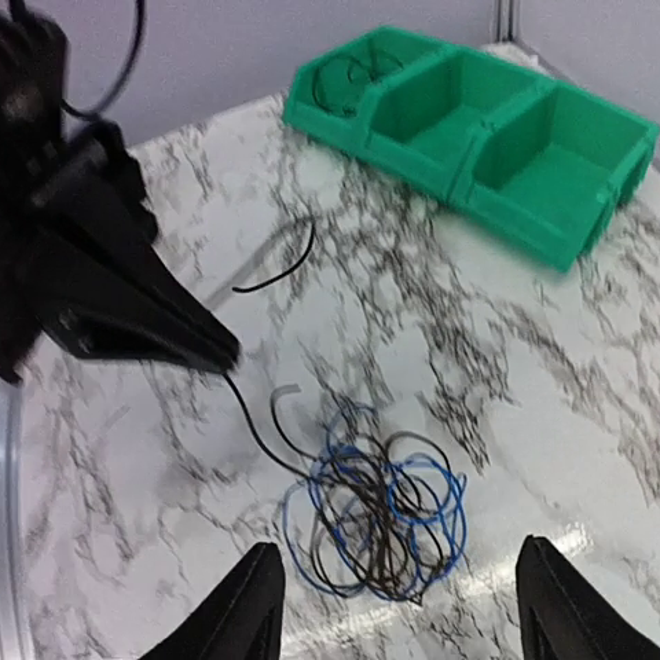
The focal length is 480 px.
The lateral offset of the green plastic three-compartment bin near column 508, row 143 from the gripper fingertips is 101 mm right.
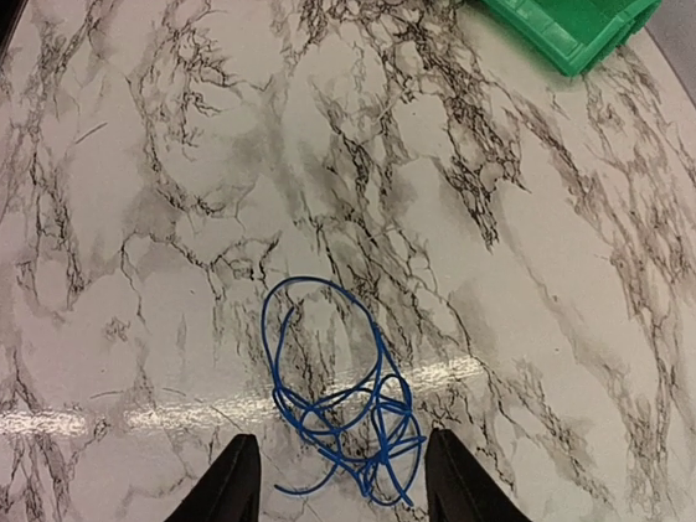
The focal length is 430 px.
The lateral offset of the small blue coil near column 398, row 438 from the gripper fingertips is 31 mm right.
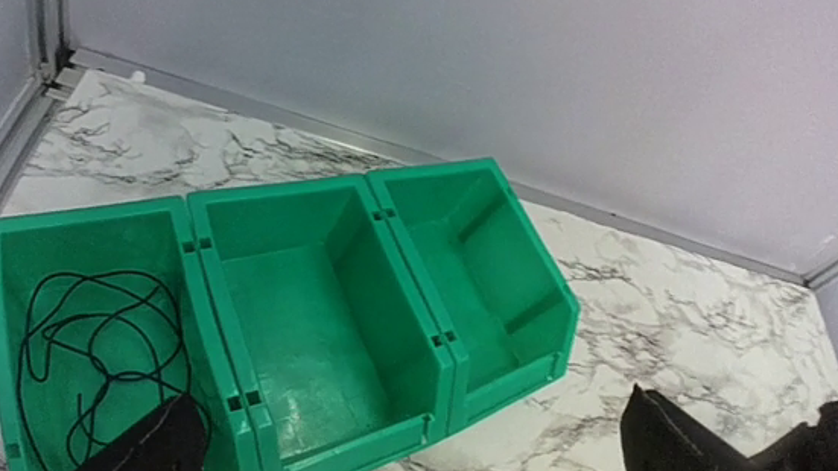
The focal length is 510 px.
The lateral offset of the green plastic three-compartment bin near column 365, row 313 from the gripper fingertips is 31 mm left.
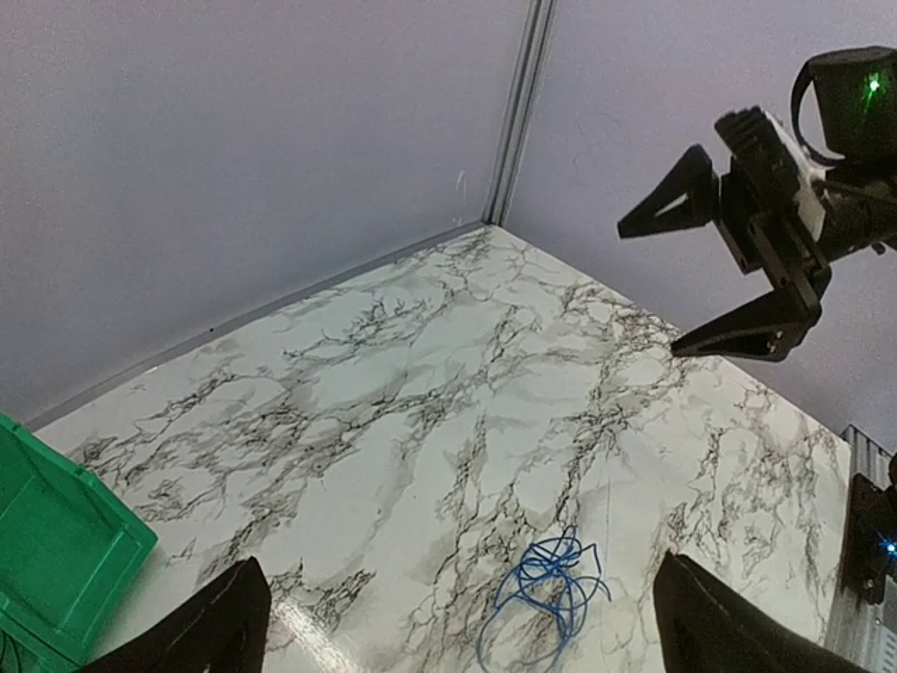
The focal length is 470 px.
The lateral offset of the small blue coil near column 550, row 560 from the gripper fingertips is 75 mm right.
